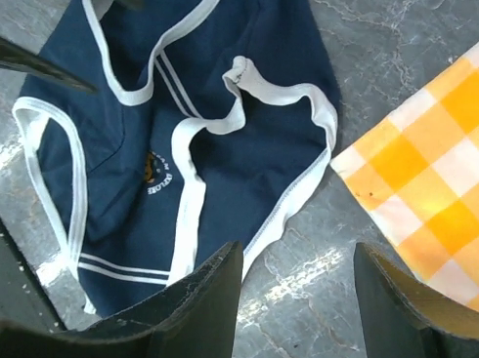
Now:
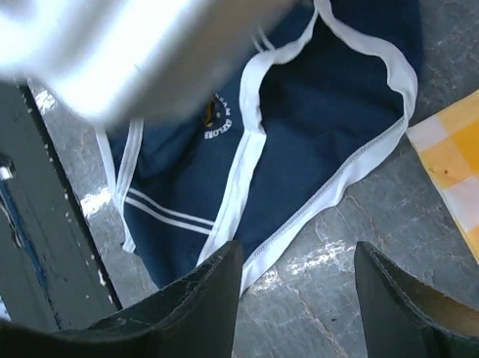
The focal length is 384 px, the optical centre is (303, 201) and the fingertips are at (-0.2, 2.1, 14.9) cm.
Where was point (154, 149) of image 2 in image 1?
[101, 212]
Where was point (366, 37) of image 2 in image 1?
[285, 87]
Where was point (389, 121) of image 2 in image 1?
[314, 155]
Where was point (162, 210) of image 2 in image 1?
[117, 268]
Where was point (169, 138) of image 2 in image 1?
[114, 199]
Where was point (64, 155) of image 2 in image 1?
[14, 229]
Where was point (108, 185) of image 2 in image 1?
[62, 251]
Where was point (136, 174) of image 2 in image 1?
[86, 238]
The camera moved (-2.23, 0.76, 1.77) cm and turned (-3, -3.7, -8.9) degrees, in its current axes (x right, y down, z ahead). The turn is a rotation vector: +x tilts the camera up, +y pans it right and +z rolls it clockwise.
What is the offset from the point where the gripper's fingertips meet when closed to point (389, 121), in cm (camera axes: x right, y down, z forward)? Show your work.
Match in image 1: (314, 155)
Lens distortion: small
Corrected for the turn = (314, 155) rotated by (3, 3.7, 8.9) degrees = (348, 139)
Disparity in x = 348 - 389 = -41 px
Pixels from centre = 348 - 303 = 45 px
Depth = (focal length * move right - pixels from centre * move ahead) / disparity = (384 * (-2.23) - 45 * 1.77) / (-41) = (-856.32 - 79.65) / (-41) = -935.97 / (-41) = 22.8 cm
Right of the camera = (x - centre x) * depth / focal length = (389 - 303) * 22.8 / 384 = 5.1 cm
Down from the camera = (y - centre y) * depth / focal length = (121 - 201) * 22.8 / 384 = -4.8 cm
From the fingertips = (right, down, depth) - fingertips = (5.1, -4.8, 22.8) - (-0.2, 2.1, 14.9) = (5.3, -6.9, 7.9) cm
If I closed now, would that point be between the fingertips? no
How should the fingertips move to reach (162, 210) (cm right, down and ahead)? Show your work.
Match in image 1: (117, 268)
Lens distortion: small
Corrected for the turn = (117, 268) rotated by (3, 3.7, 8.9) degrees = (141, 219)
Disparity in x = 141 - 162 = -21 px
Pixels from centre = 141 - 303 = -162 px
Depth = (focal length * move right - pixels from centre * move ahead) / disparity = (384 * (-2.23) - (-162) * 1.77) / (-21) = (-856.32 - (-286.74)) / (-21) = -569.58 / (-21) = 27.1 cm
Right of the camera = (x - centre x) * depth / focal length = (162 - 303) * 27.1 / 384 = -10.0 cm
Down from the camera = (y - centre y) * depth / focal length = (210 - 201) * 27.1 / 384 = 0.6 cm
From the fingertips = (right, down, depth) - fingertips = (-10.0, 0.6, 27.1) - (-0.2, 2.1, 14.9) = (-9.8, -1.5, 12.2) cm
If I closed now, would that point be between the fingertips? no
